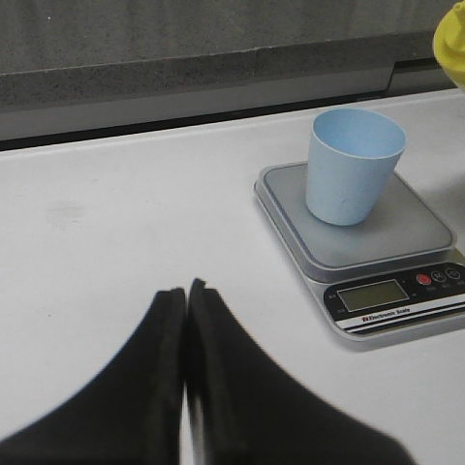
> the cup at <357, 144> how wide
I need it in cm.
About 6.5cm across.
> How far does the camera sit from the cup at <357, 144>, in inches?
Depth: 16.7in.
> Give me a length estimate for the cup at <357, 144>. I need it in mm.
That's around 102mm.
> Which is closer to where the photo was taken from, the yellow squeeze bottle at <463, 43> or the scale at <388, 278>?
The yellow squeeze bottle is nearer the lens.
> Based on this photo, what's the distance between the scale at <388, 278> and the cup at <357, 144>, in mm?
Looks like 119mm.
